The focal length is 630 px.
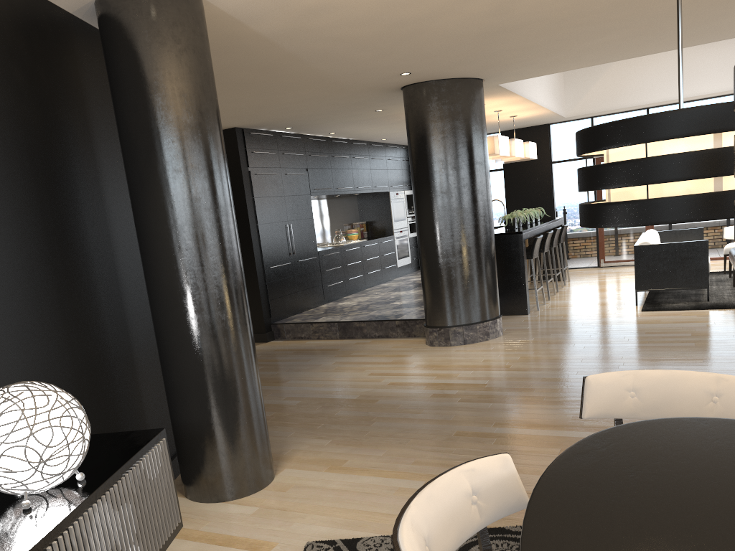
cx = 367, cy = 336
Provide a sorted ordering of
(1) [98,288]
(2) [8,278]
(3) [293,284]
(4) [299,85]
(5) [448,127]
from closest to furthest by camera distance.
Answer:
(2) [8,278] → (1) [98,288] → (4) [299,85] → (5) [448,127] → (3) [293,284]

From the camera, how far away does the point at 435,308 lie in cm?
684

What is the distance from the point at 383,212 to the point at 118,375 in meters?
9.05

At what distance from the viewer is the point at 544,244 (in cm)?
892

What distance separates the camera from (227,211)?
11.4ft

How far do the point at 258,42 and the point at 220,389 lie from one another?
2.43 m

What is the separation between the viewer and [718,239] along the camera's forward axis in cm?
1262

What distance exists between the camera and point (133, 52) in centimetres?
317

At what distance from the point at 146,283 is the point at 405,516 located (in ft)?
8.17

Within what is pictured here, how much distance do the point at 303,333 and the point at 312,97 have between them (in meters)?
2.99

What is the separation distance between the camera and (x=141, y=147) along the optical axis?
3263mm

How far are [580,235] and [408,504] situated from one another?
1137 cm

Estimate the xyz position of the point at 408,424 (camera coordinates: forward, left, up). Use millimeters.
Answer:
(4568, -292, -636)

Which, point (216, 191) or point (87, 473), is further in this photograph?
point (216, 191)

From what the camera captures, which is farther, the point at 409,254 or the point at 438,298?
the point at 409,254

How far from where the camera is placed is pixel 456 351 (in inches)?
259

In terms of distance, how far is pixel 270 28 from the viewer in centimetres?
403

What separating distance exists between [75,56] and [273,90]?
9.20ft

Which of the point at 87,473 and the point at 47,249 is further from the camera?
the point at 47,249

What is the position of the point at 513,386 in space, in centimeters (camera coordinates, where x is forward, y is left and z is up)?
(518, -119, -41)

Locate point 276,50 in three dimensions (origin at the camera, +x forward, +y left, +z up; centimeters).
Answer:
(457, 65, 206)

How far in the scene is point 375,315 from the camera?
26.6ft

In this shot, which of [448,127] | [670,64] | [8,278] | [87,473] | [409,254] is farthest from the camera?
[409,254]
